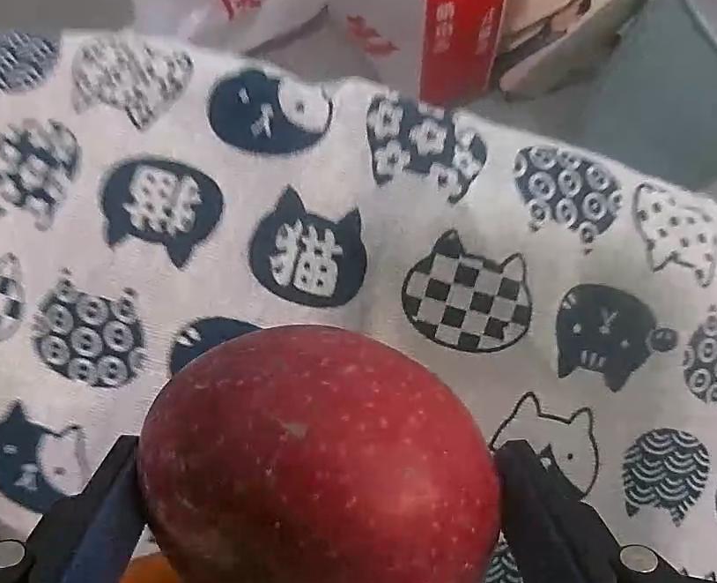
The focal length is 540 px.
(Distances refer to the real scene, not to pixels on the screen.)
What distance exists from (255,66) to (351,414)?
0.416 feet

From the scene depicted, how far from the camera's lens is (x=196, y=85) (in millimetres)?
162

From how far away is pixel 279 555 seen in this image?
81 millimetres

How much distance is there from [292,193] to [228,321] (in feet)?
0.141

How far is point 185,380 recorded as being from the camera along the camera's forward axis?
0.318ft

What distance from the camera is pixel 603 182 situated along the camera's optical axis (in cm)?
17.0

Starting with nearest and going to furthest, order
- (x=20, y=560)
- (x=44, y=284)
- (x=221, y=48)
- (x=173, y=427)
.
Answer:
(x=20, y=560), (x=173, y=427), (x=44, y=284), (x=221, y=48)

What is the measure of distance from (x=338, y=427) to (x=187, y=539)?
36mm

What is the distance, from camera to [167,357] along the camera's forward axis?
0.157 m

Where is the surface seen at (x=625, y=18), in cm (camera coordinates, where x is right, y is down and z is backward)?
(29.5, -29.6, -48.8)

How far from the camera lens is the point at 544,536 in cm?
8.3

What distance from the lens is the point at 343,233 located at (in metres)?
0.162

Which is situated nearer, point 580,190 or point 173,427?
point 173,427

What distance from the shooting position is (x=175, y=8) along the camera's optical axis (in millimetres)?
495

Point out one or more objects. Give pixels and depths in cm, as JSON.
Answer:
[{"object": "dark red apple", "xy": [320, 497], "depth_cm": 7.9}, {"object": "cat-patterned cloth", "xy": [258, 232], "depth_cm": 16.1}]

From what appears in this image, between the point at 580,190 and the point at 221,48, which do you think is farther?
the point at 221,48

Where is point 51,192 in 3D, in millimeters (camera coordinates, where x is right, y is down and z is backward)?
(-100, -33, -156)

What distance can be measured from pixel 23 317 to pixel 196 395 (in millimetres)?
102
